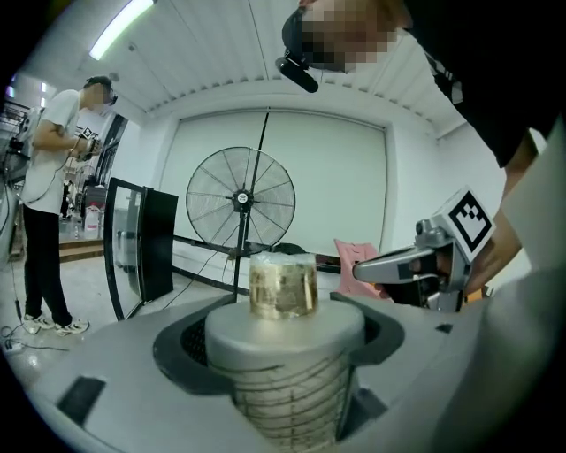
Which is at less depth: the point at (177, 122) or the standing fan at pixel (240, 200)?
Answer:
The standing fan at pixel (240, 200), I think.
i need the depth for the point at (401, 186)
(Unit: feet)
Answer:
About 4.5 feet.
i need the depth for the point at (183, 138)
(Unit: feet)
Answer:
6.4 feet, roughly.
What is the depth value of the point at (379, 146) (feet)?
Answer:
About 5.2 feet from the camera.
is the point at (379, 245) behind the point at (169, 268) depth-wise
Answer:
Yes
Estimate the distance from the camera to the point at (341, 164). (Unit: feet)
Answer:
Approximately 5.5 feet.
